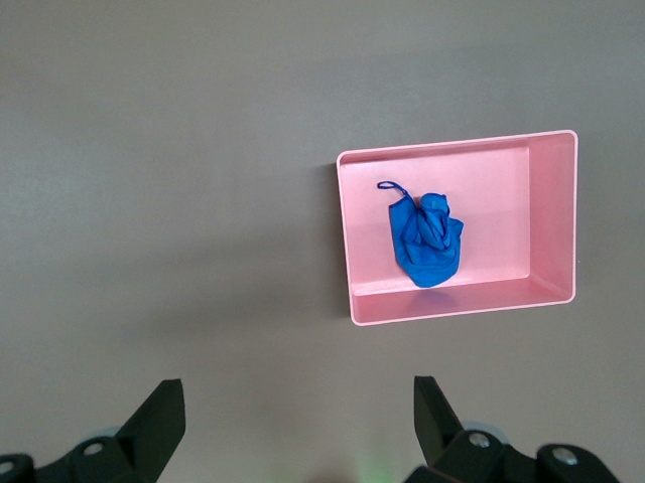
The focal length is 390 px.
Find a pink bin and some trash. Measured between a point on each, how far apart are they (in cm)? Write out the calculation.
Pink bin: pixel (548, 216), depth ≈ 58.0 cm
Trash: pixel (427, 238), depth ≈ 58.7 cm
Offset in the image plane ≈ 18.4 cm
Depth offset = 58.7 - 58.0 = 0.7 cm
Straight-line distance = √(offset in the image plane² + depth offset²) = √(18.4² + 0.7²) = 18.4 cm
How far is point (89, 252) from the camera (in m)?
0.61
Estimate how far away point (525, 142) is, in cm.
58.6
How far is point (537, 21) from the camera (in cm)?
56.8
